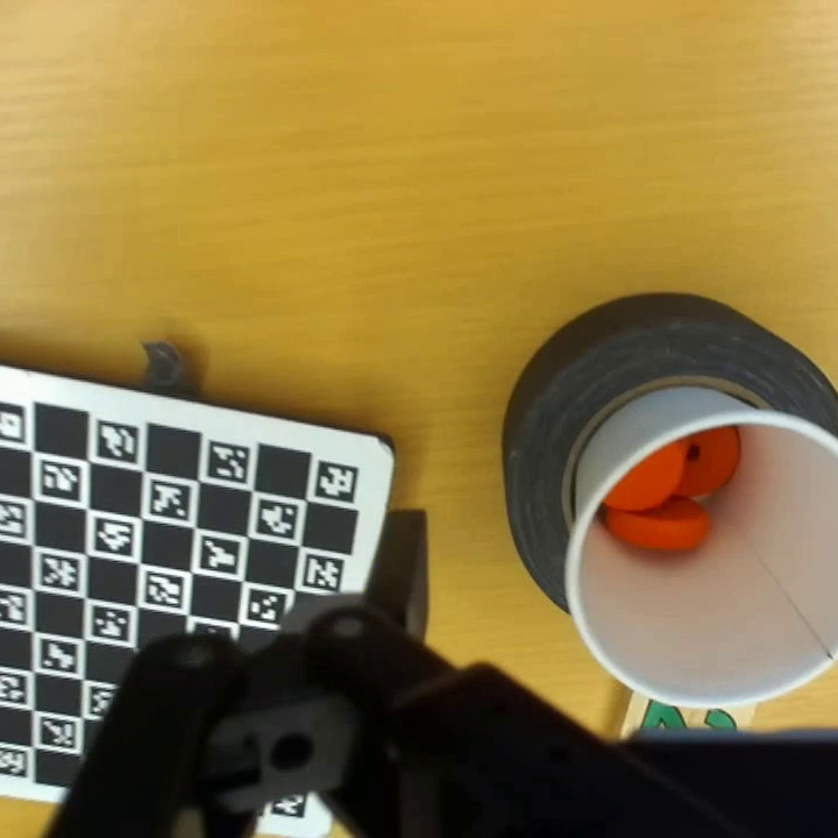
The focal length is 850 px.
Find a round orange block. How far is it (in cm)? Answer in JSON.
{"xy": [667, 527], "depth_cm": 31.3}
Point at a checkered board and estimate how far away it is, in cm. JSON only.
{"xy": [15, 519], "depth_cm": 32.2}
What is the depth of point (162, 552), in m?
0.328
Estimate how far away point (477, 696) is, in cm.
9.3
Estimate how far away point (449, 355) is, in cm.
32.3
